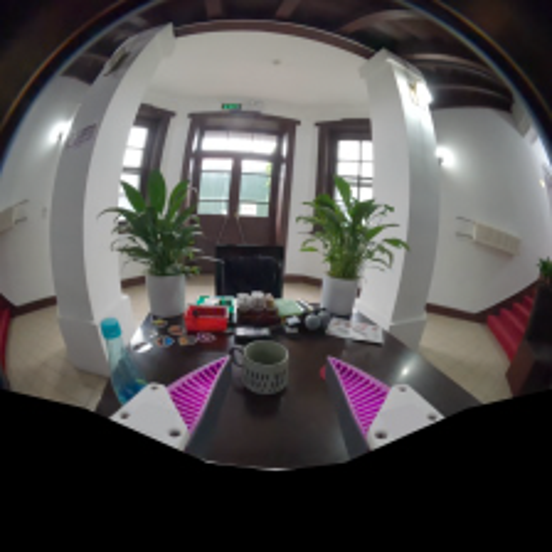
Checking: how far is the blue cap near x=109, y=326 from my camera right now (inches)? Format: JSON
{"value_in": 8.0}
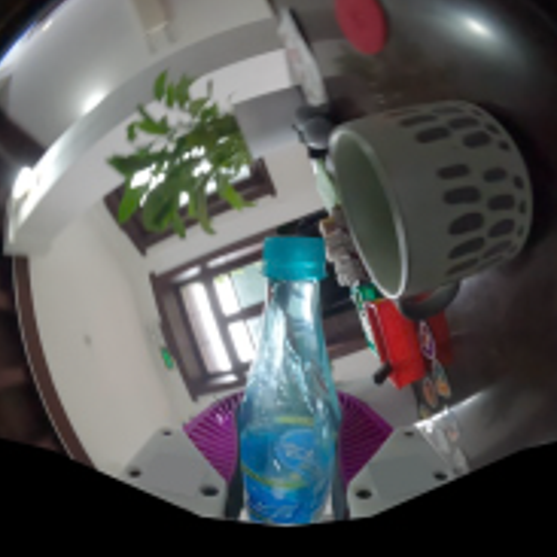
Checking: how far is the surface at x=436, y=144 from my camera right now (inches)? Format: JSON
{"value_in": 3.4}
